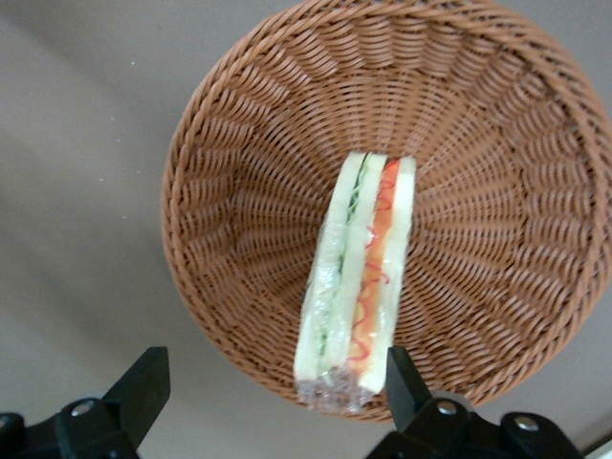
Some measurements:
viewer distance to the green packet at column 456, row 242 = not found
sensor-to-sandwich distance = 0.210 m
